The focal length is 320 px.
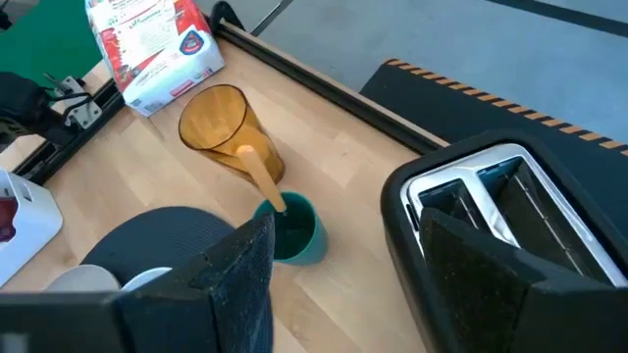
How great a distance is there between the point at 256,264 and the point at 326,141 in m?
0.421

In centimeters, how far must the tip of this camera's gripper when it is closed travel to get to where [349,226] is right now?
32.8

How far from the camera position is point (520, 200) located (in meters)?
0.237

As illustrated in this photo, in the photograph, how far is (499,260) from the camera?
68mm

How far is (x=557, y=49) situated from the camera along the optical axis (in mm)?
1345

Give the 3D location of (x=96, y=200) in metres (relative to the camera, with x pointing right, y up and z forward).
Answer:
(-0.400, -0.048, 0.584)

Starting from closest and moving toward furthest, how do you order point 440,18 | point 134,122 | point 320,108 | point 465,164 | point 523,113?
1. point 465,164
2. point 320,108
3. point 134,122
4. point 523,113
5. point 440,18

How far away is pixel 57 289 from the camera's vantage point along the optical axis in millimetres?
501

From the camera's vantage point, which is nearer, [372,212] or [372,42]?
[372,212]

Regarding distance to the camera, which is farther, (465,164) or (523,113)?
(523,113)

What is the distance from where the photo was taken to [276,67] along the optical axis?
1.912 feet

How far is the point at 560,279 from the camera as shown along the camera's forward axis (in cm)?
6.0

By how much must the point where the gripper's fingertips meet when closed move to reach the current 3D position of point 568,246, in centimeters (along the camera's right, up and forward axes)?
(15.4, -2.8, 9.3)

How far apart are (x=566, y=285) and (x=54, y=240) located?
736 mm

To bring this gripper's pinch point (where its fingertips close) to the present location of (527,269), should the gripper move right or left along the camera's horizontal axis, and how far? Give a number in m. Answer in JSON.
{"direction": "right", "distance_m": 0.033}

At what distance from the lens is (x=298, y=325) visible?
397mm

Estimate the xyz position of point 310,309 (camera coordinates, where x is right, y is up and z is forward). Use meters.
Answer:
(-0.003, -0.170, 0.401)

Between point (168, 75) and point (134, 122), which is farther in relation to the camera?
point (134, 122)

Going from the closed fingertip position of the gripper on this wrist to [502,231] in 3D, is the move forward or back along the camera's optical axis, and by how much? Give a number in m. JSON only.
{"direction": "forward", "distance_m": 0.105}

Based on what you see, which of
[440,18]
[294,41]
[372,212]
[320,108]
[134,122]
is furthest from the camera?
[294,41]

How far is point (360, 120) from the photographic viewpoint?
19.38 inches

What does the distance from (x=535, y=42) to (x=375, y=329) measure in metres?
1.564

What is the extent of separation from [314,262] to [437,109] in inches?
45.24

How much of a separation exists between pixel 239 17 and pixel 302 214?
2008 millimetres

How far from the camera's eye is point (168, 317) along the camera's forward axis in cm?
4.5

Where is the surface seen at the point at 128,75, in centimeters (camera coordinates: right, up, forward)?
(-34.3, 18.5, 58.5)

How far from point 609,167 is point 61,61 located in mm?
2308
